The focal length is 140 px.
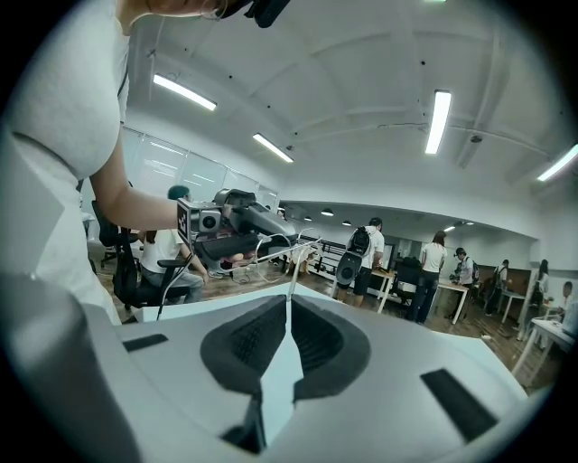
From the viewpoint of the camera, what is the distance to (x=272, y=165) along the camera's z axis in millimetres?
4650

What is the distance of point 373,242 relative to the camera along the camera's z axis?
1.749 meters

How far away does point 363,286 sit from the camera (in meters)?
1.757

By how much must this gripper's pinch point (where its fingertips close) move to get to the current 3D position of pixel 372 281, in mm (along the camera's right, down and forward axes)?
(1992, 1175, 2678)

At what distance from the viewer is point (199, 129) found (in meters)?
2.729

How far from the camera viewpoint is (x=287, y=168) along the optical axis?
16.868 ft

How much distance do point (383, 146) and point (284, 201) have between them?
3621mm

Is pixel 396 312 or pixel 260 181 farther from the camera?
pixel 260 181

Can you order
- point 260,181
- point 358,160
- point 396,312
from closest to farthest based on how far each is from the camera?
1. point 396,312
2. point 358,160
3. point 260,181

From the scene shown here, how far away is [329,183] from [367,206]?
4.371 ft

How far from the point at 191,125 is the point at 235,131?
127.1 cm

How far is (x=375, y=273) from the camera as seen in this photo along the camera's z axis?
184.3cm

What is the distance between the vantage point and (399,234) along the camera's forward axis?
16.526 feet

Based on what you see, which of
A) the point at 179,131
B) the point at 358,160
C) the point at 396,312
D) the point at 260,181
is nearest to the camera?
the point at 396,312

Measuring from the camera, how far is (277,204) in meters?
5.217

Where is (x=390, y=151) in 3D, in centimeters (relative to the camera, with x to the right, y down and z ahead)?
(266.0, -201.1, 275.6)

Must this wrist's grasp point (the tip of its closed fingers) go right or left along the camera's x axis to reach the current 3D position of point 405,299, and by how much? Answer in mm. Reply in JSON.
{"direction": "right", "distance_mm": 2187}

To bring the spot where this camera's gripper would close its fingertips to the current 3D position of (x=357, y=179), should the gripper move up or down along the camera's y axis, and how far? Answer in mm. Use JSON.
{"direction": "up", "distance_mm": 1405}

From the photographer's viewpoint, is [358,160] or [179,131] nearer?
[179,131]

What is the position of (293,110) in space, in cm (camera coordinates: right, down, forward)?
(14.5, -273.3, 257.1)

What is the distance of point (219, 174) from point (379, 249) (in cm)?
412.4

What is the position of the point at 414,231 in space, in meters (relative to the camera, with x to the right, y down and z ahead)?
(5.477, 0.079, 4.676)

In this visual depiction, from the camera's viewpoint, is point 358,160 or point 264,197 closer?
point 358,160

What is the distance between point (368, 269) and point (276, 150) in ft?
10.097

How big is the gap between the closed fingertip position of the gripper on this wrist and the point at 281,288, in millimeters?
689

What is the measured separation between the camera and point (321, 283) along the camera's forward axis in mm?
3099

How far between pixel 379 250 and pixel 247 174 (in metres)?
4.071
